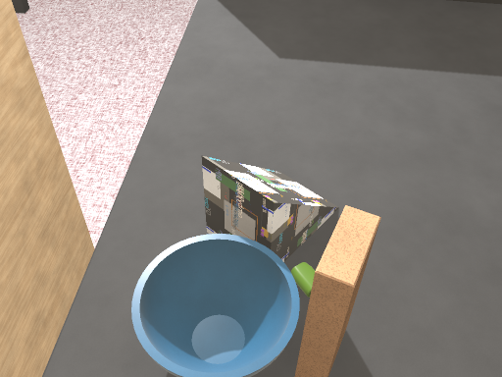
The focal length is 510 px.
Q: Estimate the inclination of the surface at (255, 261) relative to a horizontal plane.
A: 71 degrees
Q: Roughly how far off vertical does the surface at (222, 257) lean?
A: 23 degrees
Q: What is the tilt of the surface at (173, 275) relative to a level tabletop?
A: 66 degrees
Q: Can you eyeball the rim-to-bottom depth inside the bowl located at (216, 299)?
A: 5 centimeters
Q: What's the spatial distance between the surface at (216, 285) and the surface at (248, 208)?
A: 6 centimeters
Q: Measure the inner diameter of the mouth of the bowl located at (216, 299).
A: 9 centimeters
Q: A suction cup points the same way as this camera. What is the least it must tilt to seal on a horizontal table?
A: 44 degrees
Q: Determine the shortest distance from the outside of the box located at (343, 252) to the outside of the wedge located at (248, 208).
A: 5 centimeters
